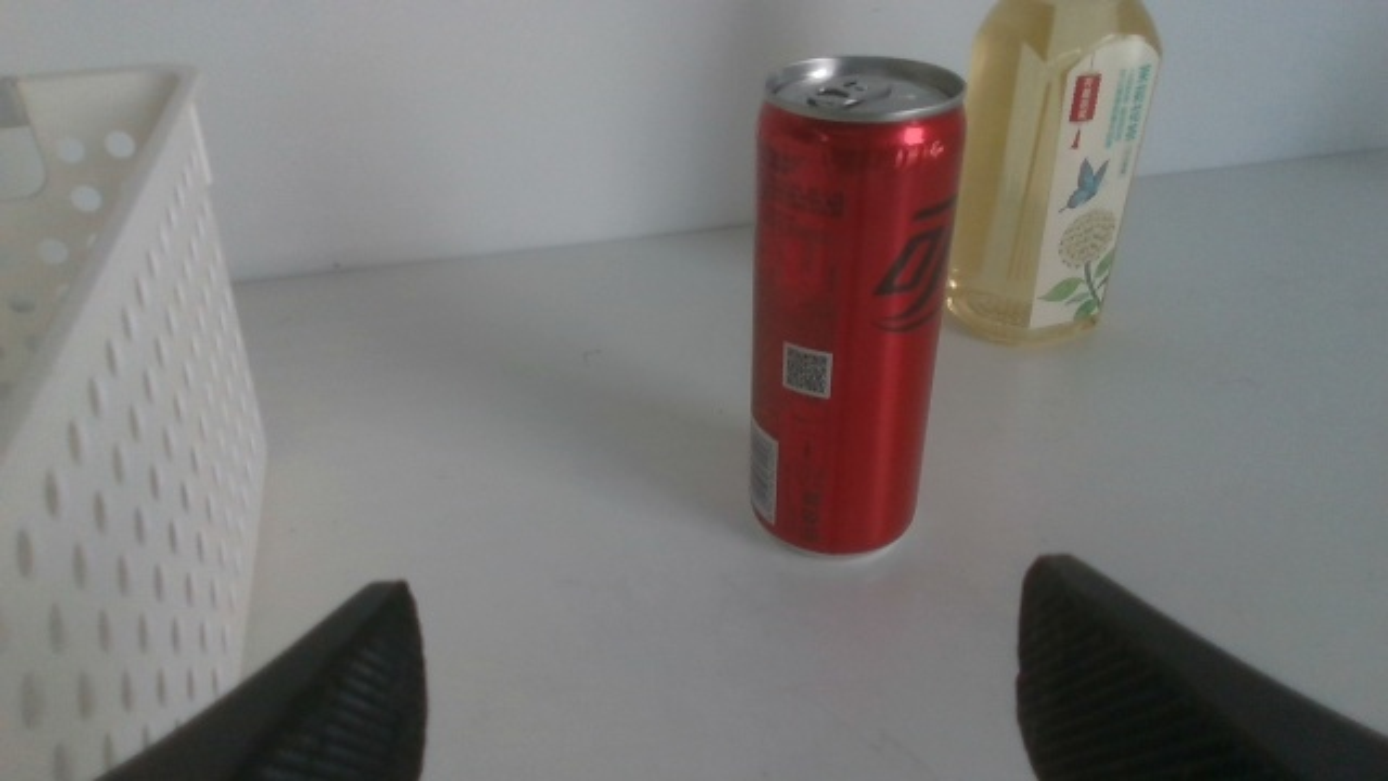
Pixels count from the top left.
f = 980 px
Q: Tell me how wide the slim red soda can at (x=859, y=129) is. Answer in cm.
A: 5.5
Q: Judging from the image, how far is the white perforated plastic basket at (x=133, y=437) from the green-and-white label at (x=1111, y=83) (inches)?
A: 13.8
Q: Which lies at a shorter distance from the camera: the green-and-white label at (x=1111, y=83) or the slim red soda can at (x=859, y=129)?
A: slim red soda can
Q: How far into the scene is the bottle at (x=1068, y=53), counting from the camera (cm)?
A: 37.1
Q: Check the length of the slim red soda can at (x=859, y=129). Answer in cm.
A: 15.5
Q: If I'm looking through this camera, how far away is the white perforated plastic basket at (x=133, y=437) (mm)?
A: 216
